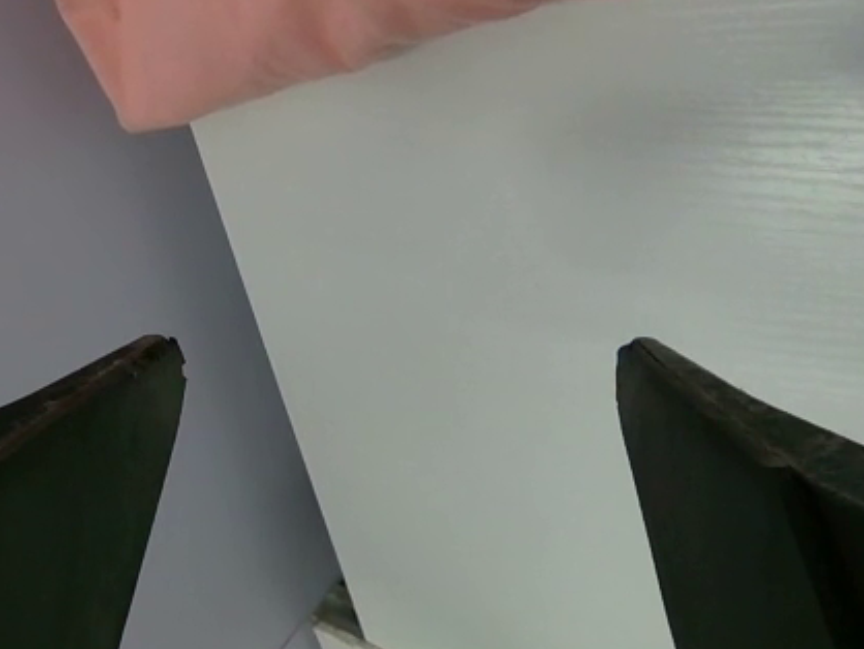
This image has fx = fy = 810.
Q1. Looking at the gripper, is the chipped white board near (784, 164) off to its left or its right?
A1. Hmm, right.

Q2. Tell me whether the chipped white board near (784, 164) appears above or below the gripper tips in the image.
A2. The chipped white board near (784, 164) appears above the gripper tips in the image.

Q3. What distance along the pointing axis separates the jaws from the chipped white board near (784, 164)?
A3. 0.065 m.

